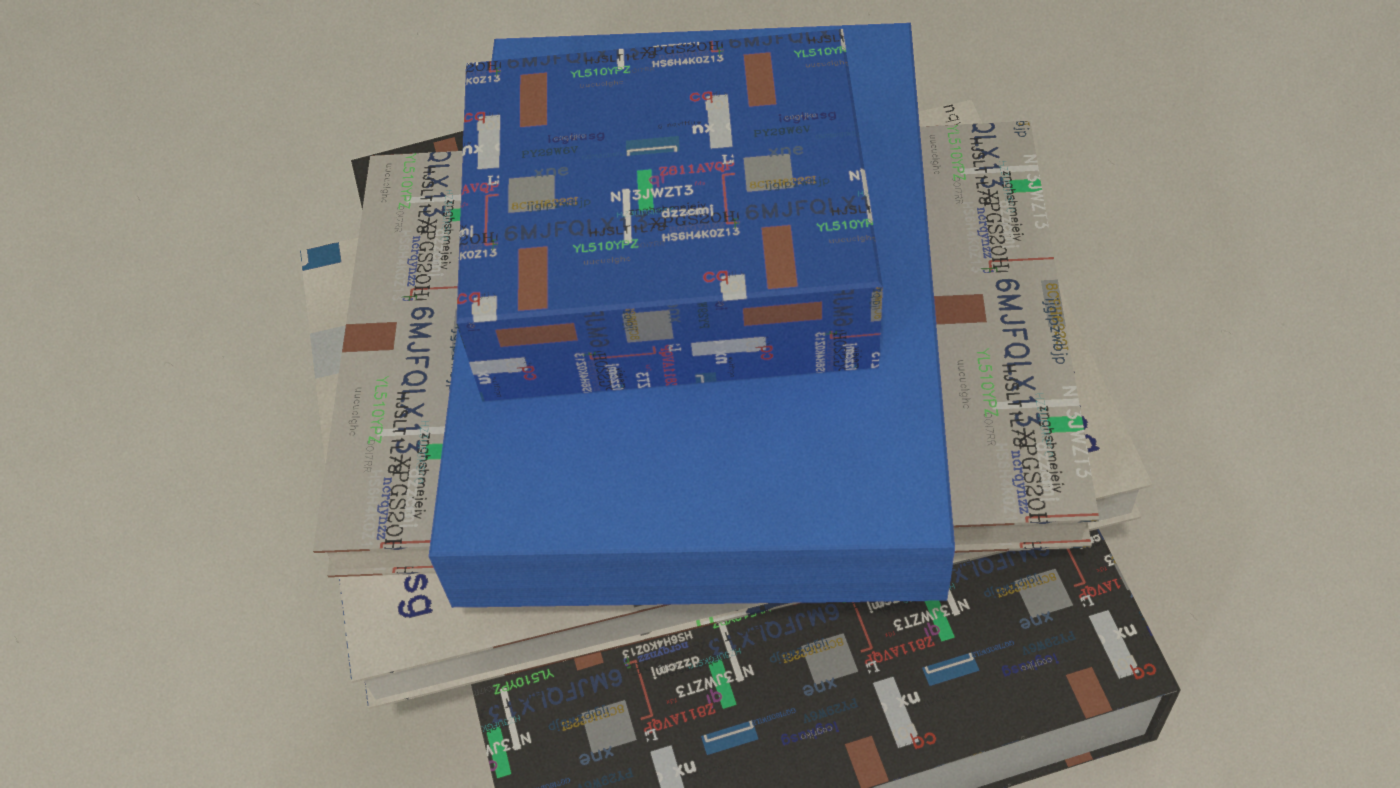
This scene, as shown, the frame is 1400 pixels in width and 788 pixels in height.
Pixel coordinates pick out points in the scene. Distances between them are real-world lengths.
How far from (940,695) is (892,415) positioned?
0.069 meters

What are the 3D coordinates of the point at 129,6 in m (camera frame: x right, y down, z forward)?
(-0.202, -0.137, 0.551)

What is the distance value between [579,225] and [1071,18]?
0.842 ft

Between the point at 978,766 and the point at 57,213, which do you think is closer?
the point at 978,766

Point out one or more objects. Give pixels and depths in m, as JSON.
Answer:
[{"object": "box", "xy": [665, 218], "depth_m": 0.326}]

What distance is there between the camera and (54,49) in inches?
21.30

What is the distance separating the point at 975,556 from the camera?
1.220ft

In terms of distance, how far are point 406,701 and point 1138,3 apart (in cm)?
32.7

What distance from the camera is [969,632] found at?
14.26 inches

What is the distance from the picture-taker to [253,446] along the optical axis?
0.443 m

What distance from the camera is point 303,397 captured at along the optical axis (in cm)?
45.1

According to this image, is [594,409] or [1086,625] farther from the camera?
[1086,625]

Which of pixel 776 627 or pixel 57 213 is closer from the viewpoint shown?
pixel 776 627

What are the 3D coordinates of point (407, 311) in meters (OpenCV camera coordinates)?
(-0.073, -0.021, 0.389)

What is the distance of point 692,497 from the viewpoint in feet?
1.062

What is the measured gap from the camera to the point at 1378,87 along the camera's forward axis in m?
0.490

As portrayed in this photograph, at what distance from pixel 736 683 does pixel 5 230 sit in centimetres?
29.3

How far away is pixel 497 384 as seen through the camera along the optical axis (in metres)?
0.335
